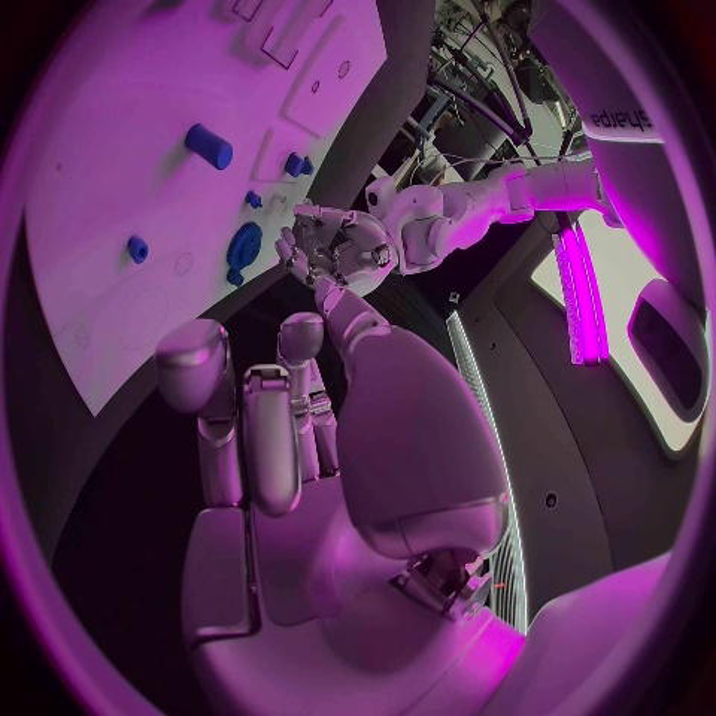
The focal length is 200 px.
Which one is closer to the lens, the surface at (x=500, y=421) or the surface at (x=513, y=245), in this image?
Answer: surface at (x=500, y=421)
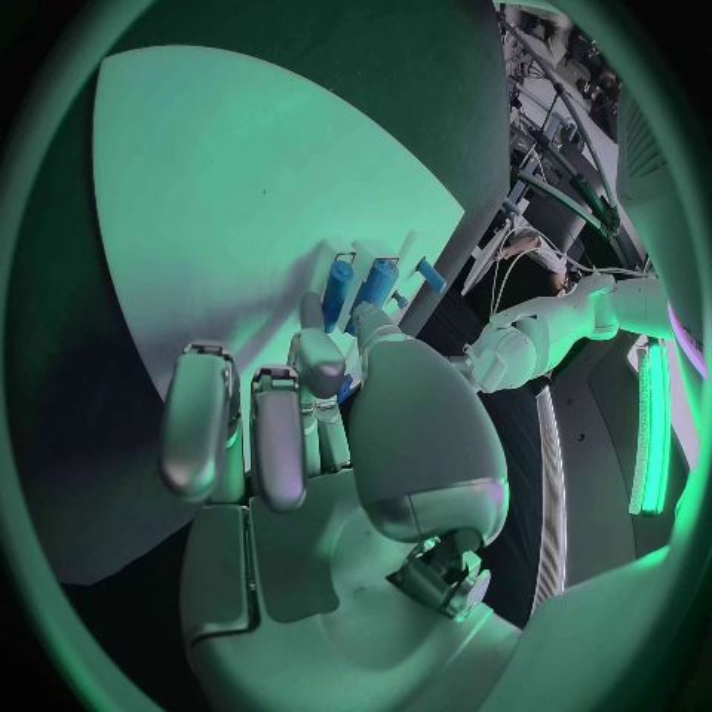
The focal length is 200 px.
Which one is closer to the lens, the surface at (x=411, y=232) or the surface at (x=309, y=206), in this image?
Answer: surface at (x=309, y=206)
